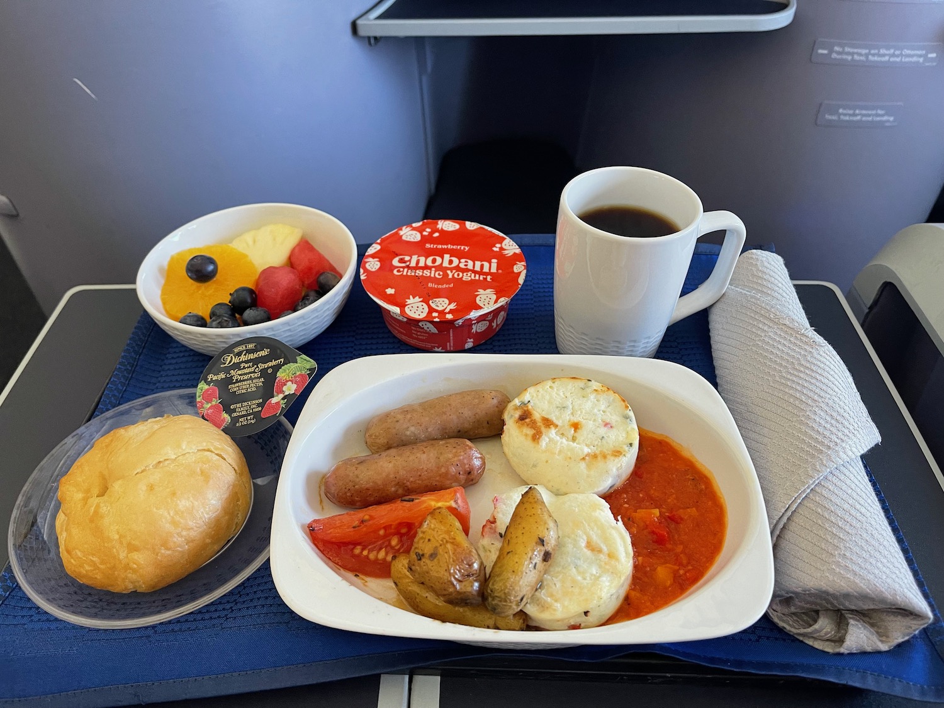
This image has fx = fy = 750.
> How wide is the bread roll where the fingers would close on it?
9.0 cm
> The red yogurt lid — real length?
9.5 cm
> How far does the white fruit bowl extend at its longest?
13.2 cm
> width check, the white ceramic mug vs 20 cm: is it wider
no
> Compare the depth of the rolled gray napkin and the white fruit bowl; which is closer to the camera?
the rolled gray napkin
